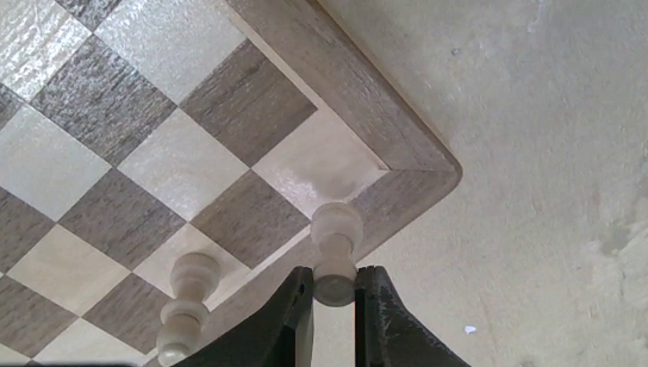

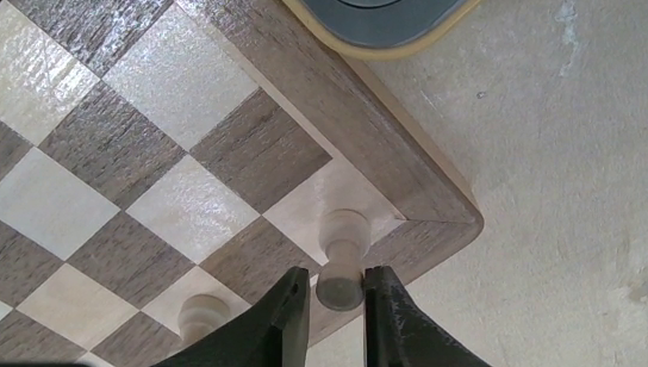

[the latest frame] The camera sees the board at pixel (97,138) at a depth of 0.15 metres.
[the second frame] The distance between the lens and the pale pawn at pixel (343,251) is 0.16 metres.
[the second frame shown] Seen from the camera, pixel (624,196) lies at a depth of 0.19 metres.
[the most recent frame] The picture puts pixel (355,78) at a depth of 0.14 metres.
